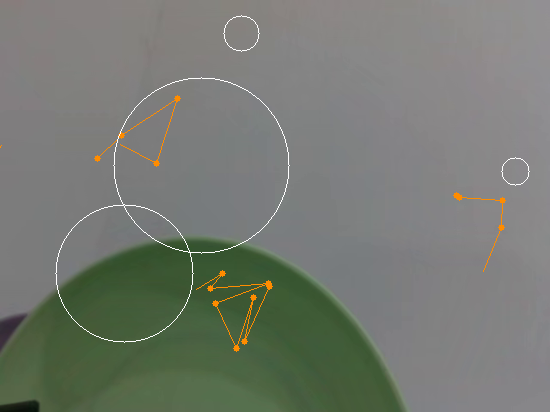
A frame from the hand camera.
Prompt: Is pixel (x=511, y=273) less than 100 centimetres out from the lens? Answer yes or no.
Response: yes

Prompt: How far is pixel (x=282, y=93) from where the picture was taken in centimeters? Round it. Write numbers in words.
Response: sixty-one centimetres

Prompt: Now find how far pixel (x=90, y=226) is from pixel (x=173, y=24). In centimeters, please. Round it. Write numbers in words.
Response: twenty-seven centimetres

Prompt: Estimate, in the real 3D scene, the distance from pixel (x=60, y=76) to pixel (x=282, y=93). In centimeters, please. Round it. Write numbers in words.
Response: twenty-eight centimetres

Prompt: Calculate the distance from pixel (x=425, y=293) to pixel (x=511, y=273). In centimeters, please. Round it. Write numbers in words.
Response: nine centimetres

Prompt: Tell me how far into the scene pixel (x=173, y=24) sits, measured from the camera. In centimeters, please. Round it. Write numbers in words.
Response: sixty-five centimetres

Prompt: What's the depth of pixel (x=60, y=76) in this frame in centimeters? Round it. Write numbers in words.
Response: sixty-five centimetres

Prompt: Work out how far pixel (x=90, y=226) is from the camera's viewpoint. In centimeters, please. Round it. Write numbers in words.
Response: sixty-one centimetres

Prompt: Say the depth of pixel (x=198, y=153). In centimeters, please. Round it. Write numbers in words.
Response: sixty-one centimetres

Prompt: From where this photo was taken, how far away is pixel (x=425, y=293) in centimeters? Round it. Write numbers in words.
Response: fifty-five centimetres

